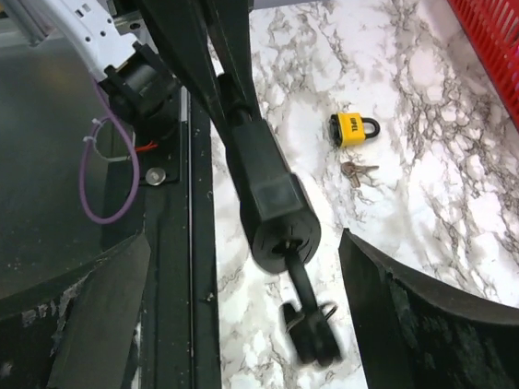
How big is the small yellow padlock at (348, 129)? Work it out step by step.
True size: about 7.3 cm
Edge pixels: (330, 129), (379, 129)
Size in pixels = 379 - 330 = 49 px
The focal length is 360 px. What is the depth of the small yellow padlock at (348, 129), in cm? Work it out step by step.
Depth = focal length * true size / size in pixels = 360 * 7.3 / 49 = 53.6 cm
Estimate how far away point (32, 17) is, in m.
0.66
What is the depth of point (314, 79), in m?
0.59
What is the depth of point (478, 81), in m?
0.56
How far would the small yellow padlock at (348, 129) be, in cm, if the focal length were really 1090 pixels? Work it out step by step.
Depth = focal length * true size / size in pixels = 1090 * 7.3 / 49 = 162.4 cm
